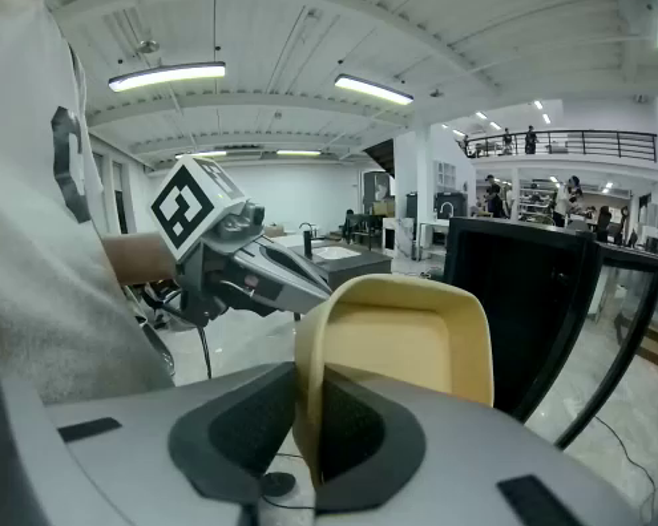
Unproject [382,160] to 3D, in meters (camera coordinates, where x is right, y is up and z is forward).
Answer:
(1.397, 2.632, 4.834)

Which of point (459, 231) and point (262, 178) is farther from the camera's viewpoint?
point (262, 178)

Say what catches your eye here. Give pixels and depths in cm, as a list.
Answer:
- container (408, 340): 14.7 cm

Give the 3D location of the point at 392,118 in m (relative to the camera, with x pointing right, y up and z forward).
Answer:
(1.294, 2.803, 3.421)

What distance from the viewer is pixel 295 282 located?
0.179m

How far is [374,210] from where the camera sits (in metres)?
4.911

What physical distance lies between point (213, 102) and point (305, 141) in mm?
2319

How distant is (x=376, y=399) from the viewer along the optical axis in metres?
0.069

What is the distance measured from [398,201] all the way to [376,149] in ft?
5.169

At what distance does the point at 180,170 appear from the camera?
0.141 m

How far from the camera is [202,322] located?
0.187m

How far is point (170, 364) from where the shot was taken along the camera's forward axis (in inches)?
46.74

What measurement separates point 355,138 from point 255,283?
215.25 inches

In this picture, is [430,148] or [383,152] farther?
[383,152]

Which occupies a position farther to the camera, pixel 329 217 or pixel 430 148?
pixel 329 217

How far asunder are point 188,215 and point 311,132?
4.823 metres

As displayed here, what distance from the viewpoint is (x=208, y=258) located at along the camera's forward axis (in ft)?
0.521

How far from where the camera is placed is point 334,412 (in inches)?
3.37
